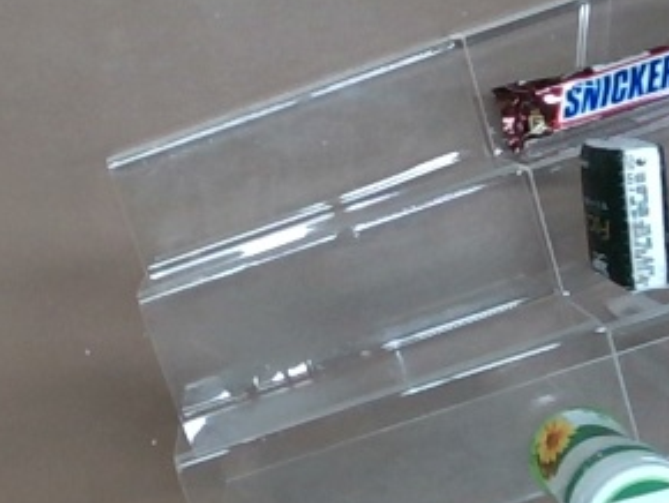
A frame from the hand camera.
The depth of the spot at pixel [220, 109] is 57.4 centimeters.
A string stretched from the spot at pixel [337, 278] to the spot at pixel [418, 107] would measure 12.0 centimeters.
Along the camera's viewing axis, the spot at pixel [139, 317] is 59.6 centimeters out.
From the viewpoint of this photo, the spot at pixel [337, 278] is 59.9 centimeters away.
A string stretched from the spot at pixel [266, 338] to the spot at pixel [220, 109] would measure 15.1 centimeters.
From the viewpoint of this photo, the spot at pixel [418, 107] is 58.4 centimeters away.
